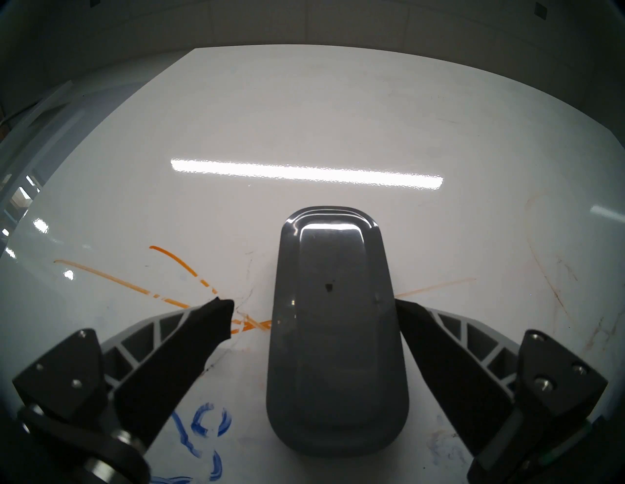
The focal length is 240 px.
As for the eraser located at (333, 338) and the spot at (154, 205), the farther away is the spot at (154, 205).
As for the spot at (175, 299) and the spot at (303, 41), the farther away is the spot at (303, 41).
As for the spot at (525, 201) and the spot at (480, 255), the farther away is the spot at (525, 201).
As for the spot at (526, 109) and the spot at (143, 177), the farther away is the spot at (526, 109).
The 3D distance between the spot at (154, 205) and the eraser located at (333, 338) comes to 17.0 centimeters.
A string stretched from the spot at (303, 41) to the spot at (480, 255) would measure 167.6 centimeters.
